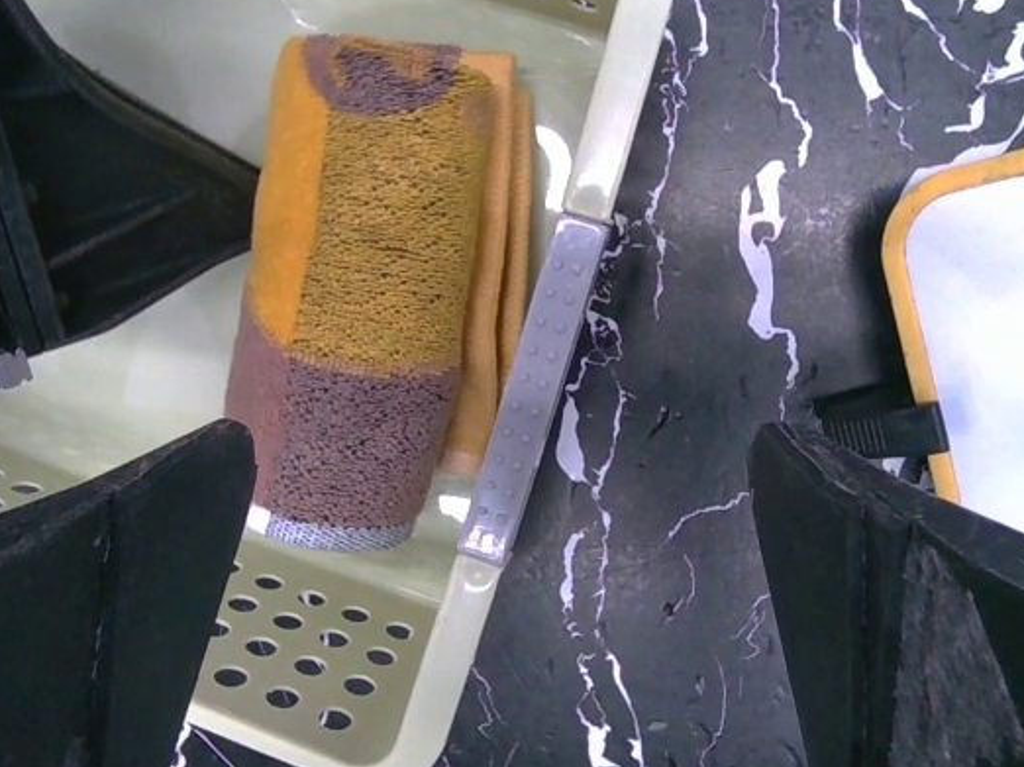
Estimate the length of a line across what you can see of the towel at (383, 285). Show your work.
True size ≈ 12.8 cm
Opposite edges: (344, 550), (420, 46)
Apparent size = √((420 - 344)² + (550 - 46)²) = 510 px
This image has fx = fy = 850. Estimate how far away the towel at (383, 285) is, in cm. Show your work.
Distance = focal length · true size / apparent size = 850 · 12.8 / 510 = 21.3 cm
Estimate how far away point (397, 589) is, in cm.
28.2
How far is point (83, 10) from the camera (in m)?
0.281
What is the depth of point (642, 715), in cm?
27.3
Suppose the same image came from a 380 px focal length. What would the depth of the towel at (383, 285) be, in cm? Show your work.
Distance = focal length · true size / apparent size = 380 · 12.8 / 510 = 9.5 cm
